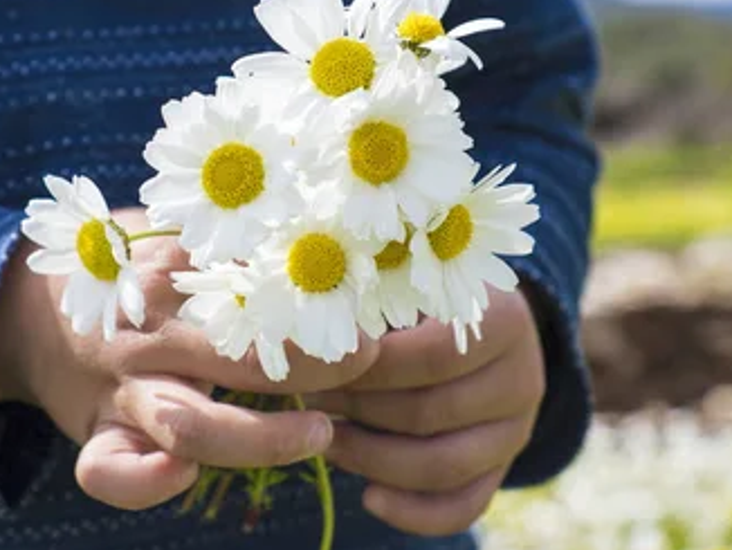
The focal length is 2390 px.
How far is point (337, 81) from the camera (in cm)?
73.0
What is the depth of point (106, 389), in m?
0.817
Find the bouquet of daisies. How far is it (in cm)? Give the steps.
Location: (310, 189)
Endpoints: (68, 315), (499, 23)
Apparent size = sqrt((499 - 68)^2 + (315 - 23)^2) = 521 px
Actual size ≈ 16.0 cm
Depth = focal length * actual size / apparent size = 2390 * 16.0 / 521 = 73.4 cm
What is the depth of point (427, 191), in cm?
72.1
